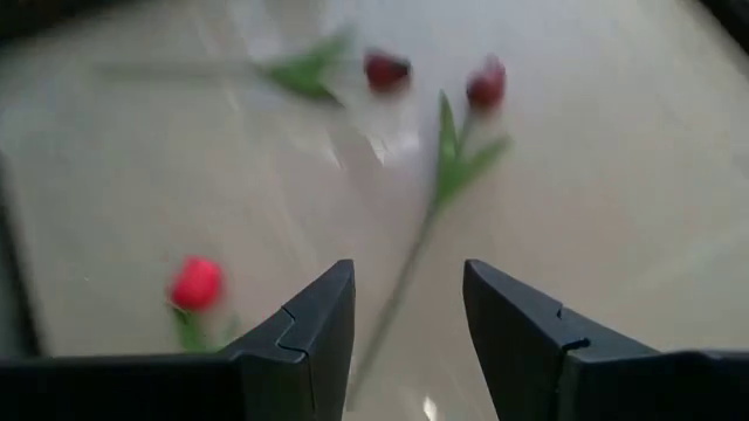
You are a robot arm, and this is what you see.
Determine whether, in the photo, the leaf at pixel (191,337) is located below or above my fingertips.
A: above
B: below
B
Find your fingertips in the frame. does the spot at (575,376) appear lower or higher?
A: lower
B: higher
A
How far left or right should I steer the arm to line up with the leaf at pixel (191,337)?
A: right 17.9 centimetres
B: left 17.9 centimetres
B
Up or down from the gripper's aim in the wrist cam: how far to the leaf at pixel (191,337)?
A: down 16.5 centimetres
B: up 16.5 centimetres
A
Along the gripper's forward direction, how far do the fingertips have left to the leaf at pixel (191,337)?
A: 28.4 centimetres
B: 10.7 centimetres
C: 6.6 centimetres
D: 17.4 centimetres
D
